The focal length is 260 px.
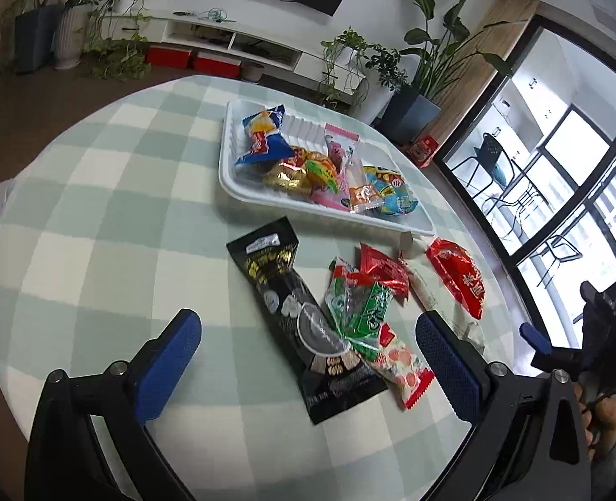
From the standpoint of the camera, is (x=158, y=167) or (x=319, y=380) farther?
(x=158, y=167)

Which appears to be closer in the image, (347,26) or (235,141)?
(235,141)

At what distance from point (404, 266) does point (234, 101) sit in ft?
0.96

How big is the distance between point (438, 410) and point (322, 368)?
0.14 m

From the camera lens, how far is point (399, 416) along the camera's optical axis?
17.2cm

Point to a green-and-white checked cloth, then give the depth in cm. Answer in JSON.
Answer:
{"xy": [104, 204], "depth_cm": 16.6}

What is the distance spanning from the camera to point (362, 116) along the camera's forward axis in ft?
6.32

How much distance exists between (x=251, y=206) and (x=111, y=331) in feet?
0.54

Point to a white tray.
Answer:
(231, 166)

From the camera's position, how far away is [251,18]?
4.430 feet

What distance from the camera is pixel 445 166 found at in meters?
2.35

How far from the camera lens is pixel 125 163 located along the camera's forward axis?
7.80 inches

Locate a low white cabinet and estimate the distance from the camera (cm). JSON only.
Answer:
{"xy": [231, 38], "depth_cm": 125.4}

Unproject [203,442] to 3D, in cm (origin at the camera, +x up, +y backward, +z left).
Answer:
(-11.1, -11.2, 6.0)

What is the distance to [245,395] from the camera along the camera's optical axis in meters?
0.14

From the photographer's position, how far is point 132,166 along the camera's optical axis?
0.658 ft

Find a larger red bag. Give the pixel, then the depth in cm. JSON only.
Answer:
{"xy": [456, 276], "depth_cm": 28.3}

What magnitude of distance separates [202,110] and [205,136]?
69mm

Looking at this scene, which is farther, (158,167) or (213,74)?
(213,74)

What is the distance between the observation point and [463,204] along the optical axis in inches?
85.09

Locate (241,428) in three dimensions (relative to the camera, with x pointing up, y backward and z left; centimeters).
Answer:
(-10.7, -12.7, 4.0)
